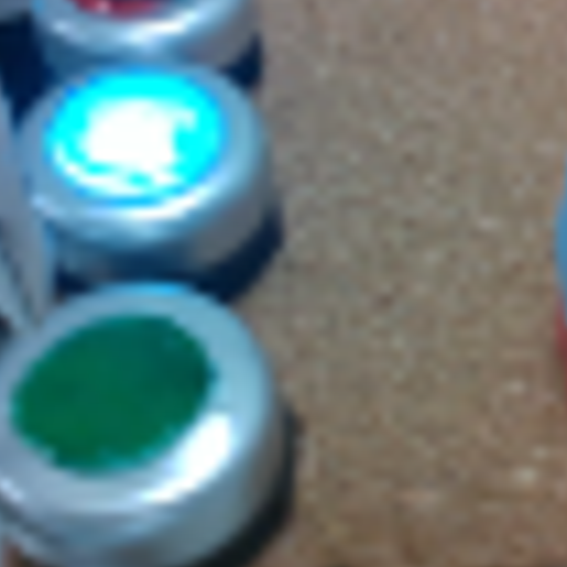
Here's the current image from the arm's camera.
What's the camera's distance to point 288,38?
Roughly 38.3 centimetres
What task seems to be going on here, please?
It may be a button-pressing task, though no pressing is visible in the photo.
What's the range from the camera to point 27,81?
Roughly 175.9 centimetres
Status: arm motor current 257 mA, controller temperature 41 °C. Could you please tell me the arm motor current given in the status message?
The arm motor current is 257 mA.
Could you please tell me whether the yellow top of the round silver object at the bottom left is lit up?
Its top is green, not yellow, and looks unlit.
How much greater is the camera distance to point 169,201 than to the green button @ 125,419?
Roughly 4.1 centimetres
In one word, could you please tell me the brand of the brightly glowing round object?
Unknown
